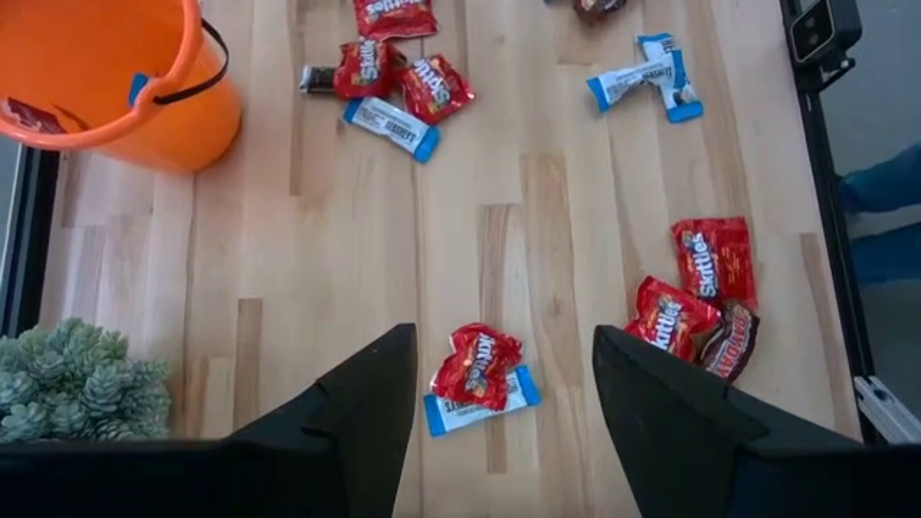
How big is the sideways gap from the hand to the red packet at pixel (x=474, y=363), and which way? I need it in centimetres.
0.3 cm to the left
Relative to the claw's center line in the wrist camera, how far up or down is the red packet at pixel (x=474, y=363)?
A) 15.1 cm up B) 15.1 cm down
B
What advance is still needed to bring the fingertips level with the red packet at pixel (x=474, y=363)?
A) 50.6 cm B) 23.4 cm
B
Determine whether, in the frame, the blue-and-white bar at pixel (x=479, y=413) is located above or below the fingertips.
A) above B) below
B
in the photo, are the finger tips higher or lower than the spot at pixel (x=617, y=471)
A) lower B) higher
B
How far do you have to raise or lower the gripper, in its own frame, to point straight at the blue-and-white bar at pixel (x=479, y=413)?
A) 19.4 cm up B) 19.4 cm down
B
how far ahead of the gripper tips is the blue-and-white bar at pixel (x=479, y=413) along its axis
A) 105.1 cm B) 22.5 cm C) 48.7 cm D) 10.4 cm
B
